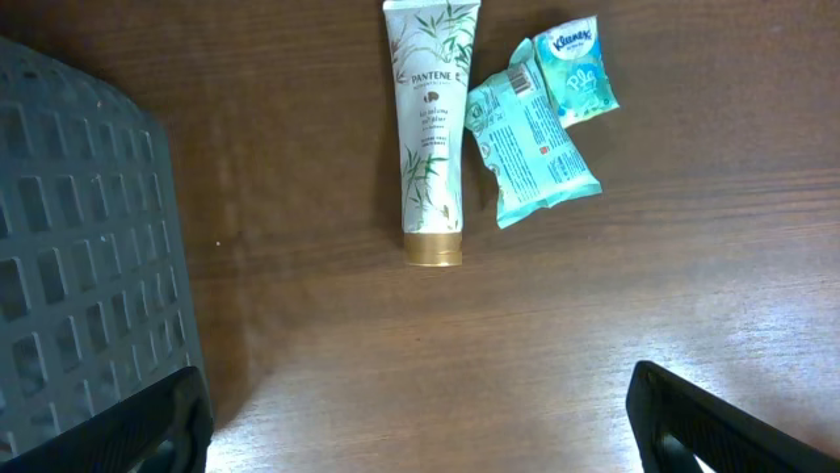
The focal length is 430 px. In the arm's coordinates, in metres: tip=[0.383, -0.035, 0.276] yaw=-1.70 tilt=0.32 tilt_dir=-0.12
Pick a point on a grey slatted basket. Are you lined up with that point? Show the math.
Grey slatted basket: at (97, 317)
Where the gripper would land: (420, 240)
Gap right in the image ≈ -0.185 m
Gap up in the image ≈ -0.034 m
Image right, in the arm's axes = (cos(yaw), sin(yaw)) = (cos(-1.70), sin(-1.70)) = (-0.129, -0.992)
Image up, in the arm's axes = (-sin(yaw), cos(yaw)) = (0.992, -0.129)
Move = gap right × image right + gap up × image up = -0.185 × (-0.129, -0.992) + (-0.034) × (0.992, -0.129) = (-0.010, 0.188) m
New position = tip + move = (0.383, -0.035) + (-0.010, 0.188) = (0.373, 0.153) m
Length of the move = √((-0.010)² + 0.188²) = 0.188 m
Lined up (within 0.02 m)? 0.188 ≥ 0.02, so no
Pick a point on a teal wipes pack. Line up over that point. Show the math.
Teal wipes pack: at (532, 158)
Where the gripper would land: (420, 240)
Gap right in the image ≈ 0.085 m
Gap up in the image ≈ 0.062 m
Image right, in the arm's axes = (cos(yaw), sin(yaw)) = (cos(-1.70), sin(-1.70)) = (-0.129, -0.992)
Image up, in the arm's axes = (-sin(yaw), cos(yaw)) = (0.992, -0.129)
Move = gap right × image right + gap up × image up = 0.085 × (-0.129, -0.992) + 0.062 × (0.992, -0.129) = (0.051, -0.092) m
New position = tip + move = (0.383, -0.035) + (0.051, -0.092) = (0.434, -0.127) m
Length of the move = √(0.051² + (-0.092)²) = 0.105 m
Lined up before the move (within 0.02 m)? 0.105 ≥ 0.02, so no
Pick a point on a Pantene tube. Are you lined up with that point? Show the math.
Pantene tube: at (433, 24)
Where the gripper would land: (420, 240)
Gap right in the image ≈ 0.008 m
Gap up in the image ≈ 0.164 m
Image right, in the arm's axes = (cos(yaw), sin(yaw)) = (cos(-1.70), sin(-1.70)) = (-0.129, -0.992)
Image up, in the arm's axes = (-sin(yaw), cos(yaw)) = (0.992, -0.129)
Move = gap right × image right + gap up × image up = 0.008 × (-0.129, -0.992) + 0.164 × (0.992, -0.129) = (0.162, -0.029) m
New position = tip + move = (0.383, -0.035) + (0.162, -0.029) = (0.545, -0.064) m
Length of the move = √(0.162² + (-0.029)²) = 0.165 m
Lined up (within 0.02 m)? 0.165 ≥ 0.02, so no
